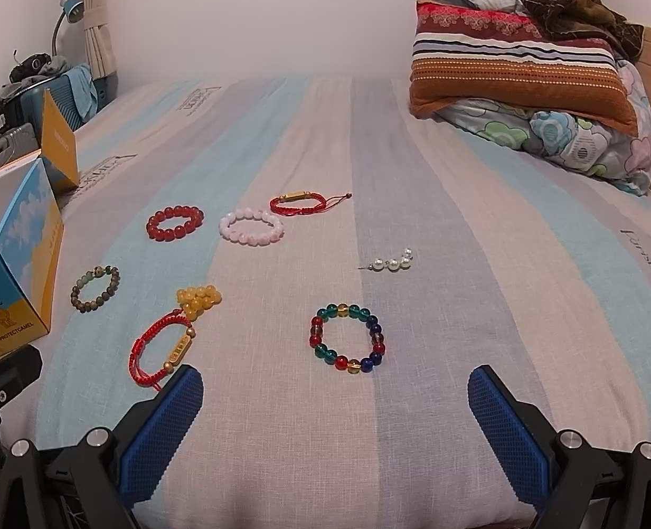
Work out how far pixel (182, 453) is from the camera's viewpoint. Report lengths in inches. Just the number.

6.9

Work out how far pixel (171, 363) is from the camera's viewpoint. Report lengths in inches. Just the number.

8.9

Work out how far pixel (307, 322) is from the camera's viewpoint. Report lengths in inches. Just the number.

10.5

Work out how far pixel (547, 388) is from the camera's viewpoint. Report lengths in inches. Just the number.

8.3

